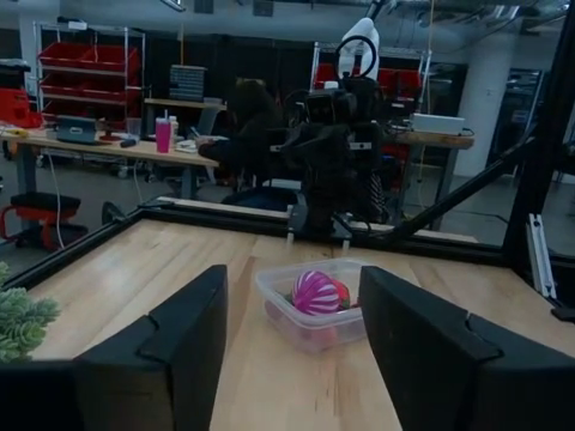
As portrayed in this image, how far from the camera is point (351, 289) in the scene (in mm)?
565

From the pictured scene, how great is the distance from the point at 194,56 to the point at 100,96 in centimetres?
199.2

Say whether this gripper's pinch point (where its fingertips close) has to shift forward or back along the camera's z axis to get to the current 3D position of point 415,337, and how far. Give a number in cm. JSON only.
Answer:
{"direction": "back", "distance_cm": 3.3}

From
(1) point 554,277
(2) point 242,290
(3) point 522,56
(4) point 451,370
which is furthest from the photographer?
(3) point 522,56

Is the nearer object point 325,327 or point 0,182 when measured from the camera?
point 325,327

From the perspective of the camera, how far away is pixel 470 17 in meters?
4.835

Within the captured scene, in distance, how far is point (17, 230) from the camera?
262.7cm

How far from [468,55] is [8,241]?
17.189 feet

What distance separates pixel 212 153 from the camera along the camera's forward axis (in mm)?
2111

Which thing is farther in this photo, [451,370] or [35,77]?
[35,77]

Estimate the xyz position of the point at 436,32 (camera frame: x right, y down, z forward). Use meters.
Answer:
(1.805, -2.227, 4.864)

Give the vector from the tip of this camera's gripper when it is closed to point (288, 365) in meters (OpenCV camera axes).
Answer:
(-0.002, 0.135, 0.288)

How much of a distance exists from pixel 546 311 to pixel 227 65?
13.529ft

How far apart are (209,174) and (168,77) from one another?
198.2 centimetres

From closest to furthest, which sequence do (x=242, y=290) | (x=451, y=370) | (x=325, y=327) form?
(x=451, y=370) < (x=325, y=327) < (x=242, y=290)

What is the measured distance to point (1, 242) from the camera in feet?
8.245

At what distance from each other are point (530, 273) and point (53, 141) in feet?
7.592

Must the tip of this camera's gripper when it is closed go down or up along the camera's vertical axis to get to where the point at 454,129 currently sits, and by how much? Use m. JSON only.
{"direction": "up", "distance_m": 0.547}

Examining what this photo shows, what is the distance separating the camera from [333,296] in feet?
1.347

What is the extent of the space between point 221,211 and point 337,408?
0.569 metres

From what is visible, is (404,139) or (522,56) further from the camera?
(522,56)

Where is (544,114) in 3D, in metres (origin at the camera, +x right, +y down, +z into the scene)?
(0.447, -0.177, 0.708)

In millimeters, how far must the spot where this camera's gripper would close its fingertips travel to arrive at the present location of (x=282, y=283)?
387

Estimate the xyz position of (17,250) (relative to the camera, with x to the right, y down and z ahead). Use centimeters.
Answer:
(-189.0, 24.8, 255.7)

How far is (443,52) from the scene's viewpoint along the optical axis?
16.060ft

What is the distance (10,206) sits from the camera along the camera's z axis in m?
2.534

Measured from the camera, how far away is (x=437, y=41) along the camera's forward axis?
16.002ft
